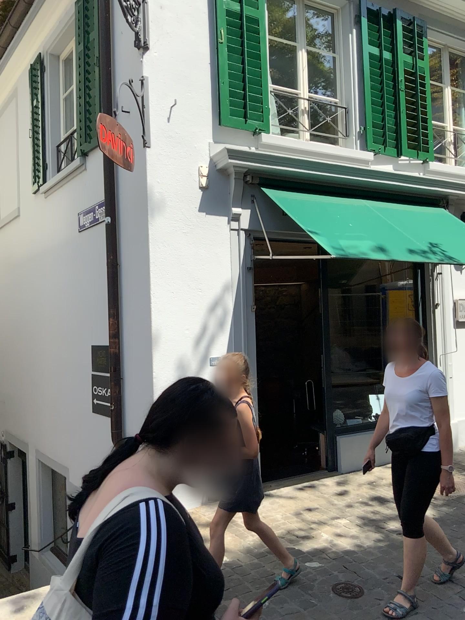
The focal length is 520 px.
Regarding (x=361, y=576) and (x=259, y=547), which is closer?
(x=361, y=576)

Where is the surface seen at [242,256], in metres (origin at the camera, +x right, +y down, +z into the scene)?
(0.08, -0.48, 4.79)

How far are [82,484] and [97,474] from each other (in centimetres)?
5

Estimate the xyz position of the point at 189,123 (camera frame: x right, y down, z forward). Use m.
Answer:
(-0.39, -1.64, 4.57)

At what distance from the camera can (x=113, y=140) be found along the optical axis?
4.45 m

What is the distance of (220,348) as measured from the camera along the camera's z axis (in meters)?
4.64

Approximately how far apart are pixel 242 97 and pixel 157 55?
2.76ft

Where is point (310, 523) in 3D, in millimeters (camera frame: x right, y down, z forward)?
(589, 1655, 3977)

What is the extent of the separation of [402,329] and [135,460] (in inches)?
85.0

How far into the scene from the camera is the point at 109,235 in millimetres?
4777

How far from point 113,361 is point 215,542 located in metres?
2.08

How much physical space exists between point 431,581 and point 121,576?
2.93 m

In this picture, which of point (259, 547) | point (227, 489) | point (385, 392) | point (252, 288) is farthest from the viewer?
point (252, 288)

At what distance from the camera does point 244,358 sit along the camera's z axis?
304cm

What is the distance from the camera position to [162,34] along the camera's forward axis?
4527 millimetres

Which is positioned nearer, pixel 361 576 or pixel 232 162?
pixel 361 576

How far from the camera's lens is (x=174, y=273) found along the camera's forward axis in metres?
4.47

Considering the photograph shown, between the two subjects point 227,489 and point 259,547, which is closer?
point 227,489

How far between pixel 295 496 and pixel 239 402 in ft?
6.95

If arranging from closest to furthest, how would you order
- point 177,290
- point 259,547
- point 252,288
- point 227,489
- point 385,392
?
point 227,489, point 385,392, point 259,547, point 177,290, point 252,288

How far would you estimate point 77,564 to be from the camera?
3.35ft

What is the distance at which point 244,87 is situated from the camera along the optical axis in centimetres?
482

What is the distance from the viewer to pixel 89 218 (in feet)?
16.3
